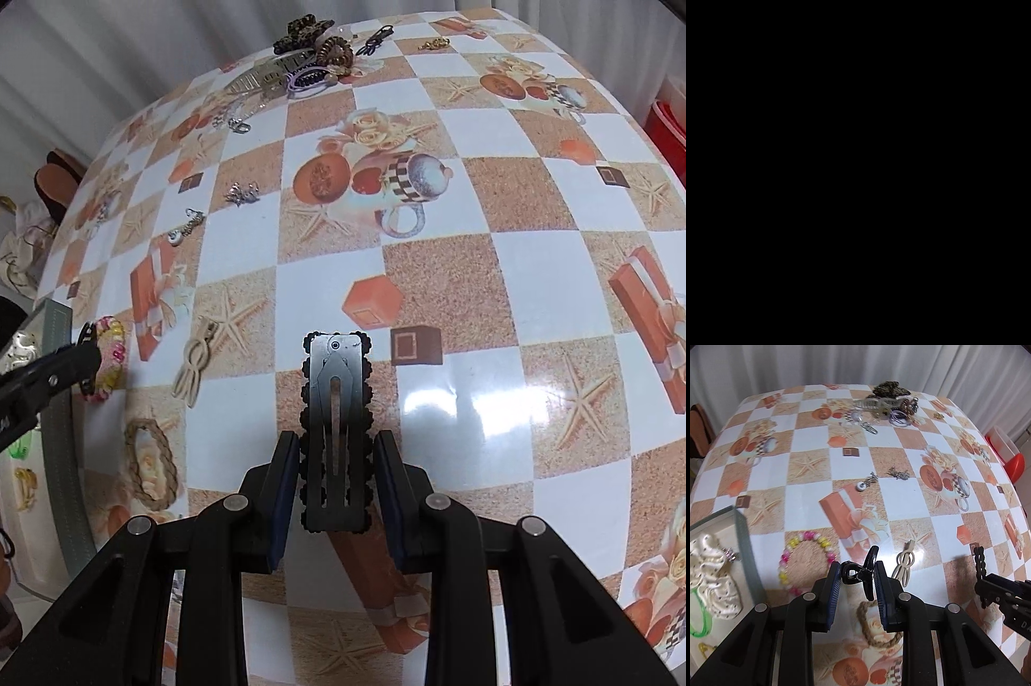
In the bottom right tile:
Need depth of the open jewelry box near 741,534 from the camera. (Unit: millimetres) 143 millimetres
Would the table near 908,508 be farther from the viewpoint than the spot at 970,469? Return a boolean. false
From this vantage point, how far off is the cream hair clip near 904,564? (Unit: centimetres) 18.1 centimetres
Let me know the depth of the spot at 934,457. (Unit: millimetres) 271 millimetres
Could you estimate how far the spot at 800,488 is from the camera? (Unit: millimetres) 203 millimetres
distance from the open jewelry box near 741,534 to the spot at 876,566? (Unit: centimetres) 14.7 centimetres
